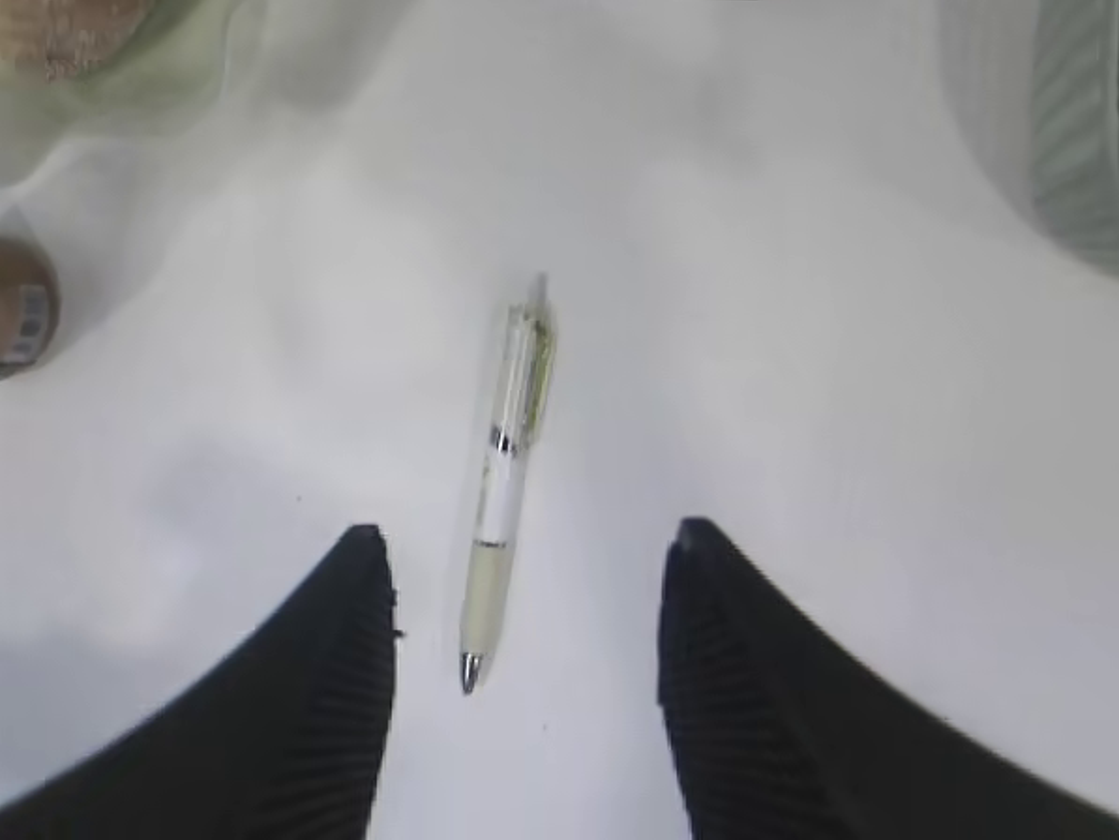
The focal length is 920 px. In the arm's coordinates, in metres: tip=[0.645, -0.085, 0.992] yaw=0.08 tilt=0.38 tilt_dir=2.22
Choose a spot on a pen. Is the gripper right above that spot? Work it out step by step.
Pen: pixel (522, 385)
Going straight down, the gripper lands at: (632, 367)
Gap right in the picture ~ -0.038 m
Gap up in the picture ~ -0.006 m
Picture right, in the arm's axes = (cos(yaw), sin(yaw)) = (cos(0.08), sin(0.08)) = (0.997, 0.080)
Picture up, in the arm's axes = (-sin(yaw), cos(yaw)) = (-0.080, 0.997)
Move = gap right * picture right + gap up * picture up = -0.038 * (0.997, 0.080) + (-0.006) * (-0.080, 0.997) = (-0.037, -0.009) m
New position = tip + move = (0.645, -0.085) + (-0.037, -0.009) = (0.608, -0.094) m
Length of the move = sqrt((-0.037)**2 + (-0.009)**2) = 0.038 m
Lined up (within 0.02 m)? 0.038 >= 0.02, so no
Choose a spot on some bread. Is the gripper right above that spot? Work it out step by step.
Bread: pixel (44, 6)
Going straight down, the gripper lands at: (632, 367)
Gap right in the picture ~ -0.196 m
Gap up in the picture ~ 0.121 m
Picture right, in the arm's axes = (cos(yaw), sin(yaw)) = (cos(0.08), sin(0.08)) = (0.997, 0.080)
Picture up, in the arm's axes = (-sin(yaw), cos(yaw)) = (-0.080, 0.997)
Move = gap right * picture right + gap up * picture up = -0.196 * (0.997, 0.080) + 0.121 * (-0.080, 0.997) = (-0.205, 0.105) m
New position = tip + move = (0.645, -0.085) + (-0.205, 0.105) = (0.440, 0.020) m
Length of the move = sqrt((-0.205)**2 + 0.105**2) = 0.230 m
Lined up (within 0.02 m)? 0.230 >= 0.02, so no
